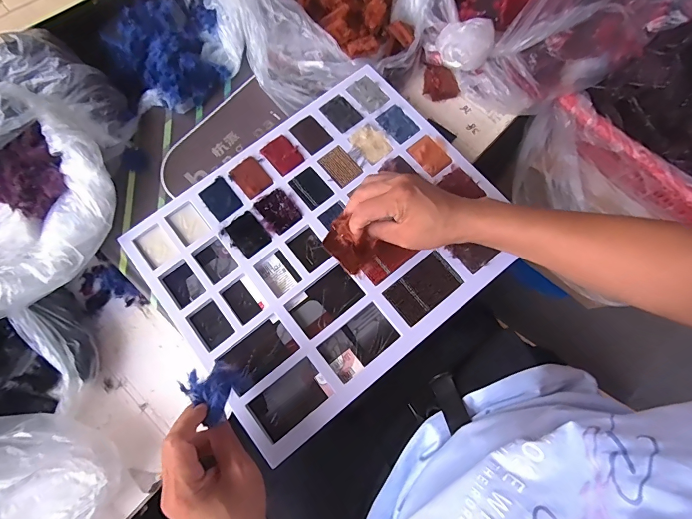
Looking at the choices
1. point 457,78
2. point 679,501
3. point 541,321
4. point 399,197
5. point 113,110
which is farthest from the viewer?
point 541,321

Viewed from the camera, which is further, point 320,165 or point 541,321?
point 541,321

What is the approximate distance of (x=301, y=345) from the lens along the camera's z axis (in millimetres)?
469

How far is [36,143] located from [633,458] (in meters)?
0.669

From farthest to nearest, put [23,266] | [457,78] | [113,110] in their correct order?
1. [457,78]
2. [113,110]
3. [23,266]

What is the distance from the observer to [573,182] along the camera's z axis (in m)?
0.719

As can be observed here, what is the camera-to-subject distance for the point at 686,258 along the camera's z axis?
0.333 metres

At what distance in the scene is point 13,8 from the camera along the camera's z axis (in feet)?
1.712

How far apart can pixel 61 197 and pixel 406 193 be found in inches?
16.91

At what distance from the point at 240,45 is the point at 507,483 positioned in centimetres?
61.9

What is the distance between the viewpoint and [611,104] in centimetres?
62.9

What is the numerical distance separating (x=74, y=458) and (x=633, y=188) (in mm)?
892

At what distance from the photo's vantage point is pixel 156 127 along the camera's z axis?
575 mm

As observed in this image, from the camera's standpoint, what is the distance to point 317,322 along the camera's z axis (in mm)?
486

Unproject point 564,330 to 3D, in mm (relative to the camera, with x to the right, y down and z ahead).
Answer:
(712, 230, 1276)

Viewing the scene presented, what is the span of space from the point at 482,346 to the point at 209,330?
12.97 inches

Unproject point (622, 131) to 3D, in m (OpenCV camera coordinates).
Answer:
(0.422, -0.196, 0.598)

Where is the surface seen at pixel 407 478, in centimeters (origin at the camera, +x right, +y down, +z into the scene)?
(6.2, 22.3, 39.7)

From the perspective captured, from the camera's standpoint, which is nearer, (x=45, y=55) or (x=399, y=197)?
(x=399, y=197)

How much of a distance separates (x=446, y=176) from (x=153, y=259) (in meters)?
0.400

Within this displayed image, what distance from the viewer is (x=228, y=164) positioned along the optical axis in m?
0.538

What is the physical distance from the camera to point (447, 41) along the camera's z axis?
0.539 metres

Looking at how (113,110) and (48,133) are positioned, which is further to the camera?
(113,110)
